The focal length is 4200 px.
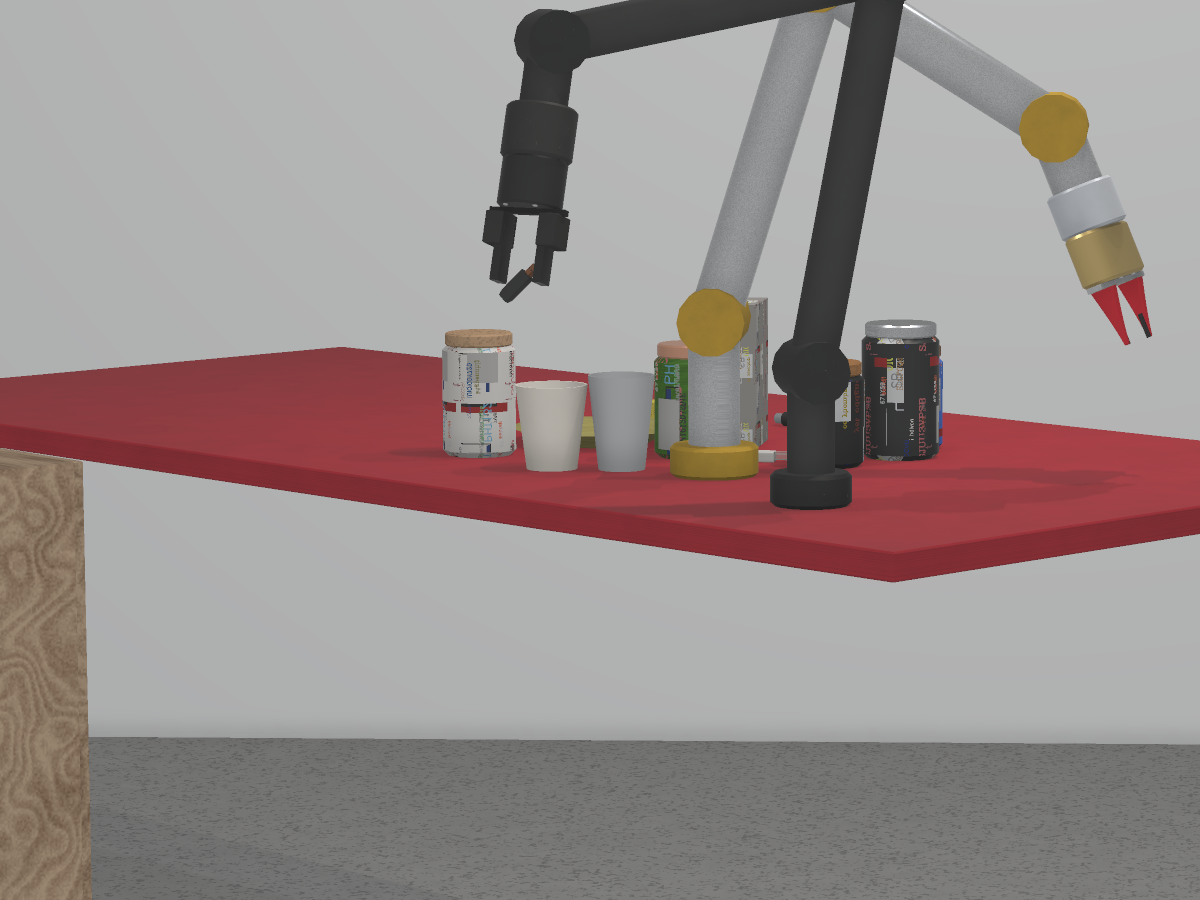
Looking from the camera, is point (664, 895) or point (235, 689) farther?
point (235, 689)

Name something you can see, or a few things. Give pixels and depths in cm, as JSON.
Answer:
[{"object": "jar", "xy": [479, 393], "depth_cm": 476.0}, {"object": "cup", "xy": [621, 418], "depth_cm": 463.1}]

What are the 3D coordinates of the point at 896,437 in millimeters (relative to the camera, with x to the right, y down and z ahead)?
(333, -14, 4718)

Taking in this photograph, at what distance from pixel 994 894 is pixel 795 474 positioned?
1940 mm

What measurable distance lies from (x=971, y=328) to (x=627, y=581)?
0.739 meters

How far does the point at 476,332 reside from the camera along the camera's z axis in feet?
15.710

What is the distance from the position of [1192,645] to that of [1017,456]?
8.392 feet

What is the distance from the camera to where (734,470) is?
4.568 metres

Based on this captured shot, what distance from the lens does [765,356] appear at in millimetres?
4895

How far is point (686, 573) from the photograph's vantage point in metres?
7.280

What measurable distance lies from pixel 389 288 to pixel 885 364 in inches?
103.82

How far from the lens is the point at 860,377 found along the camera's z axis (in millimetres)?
4666

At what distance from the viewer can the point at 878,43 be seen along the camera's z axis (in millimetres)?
4305

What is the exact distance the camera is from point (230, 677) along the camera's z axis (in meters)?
7.355

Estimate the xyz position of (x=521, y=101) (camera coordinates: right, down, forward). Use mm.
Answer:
(-80, -354, 4267)

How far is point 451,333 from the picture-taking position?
188.12 inches

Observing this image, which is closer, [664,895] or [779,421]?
[779,421]

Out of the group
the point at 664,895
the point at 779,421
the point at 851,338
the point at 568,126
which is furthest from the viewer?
the point at 851,338
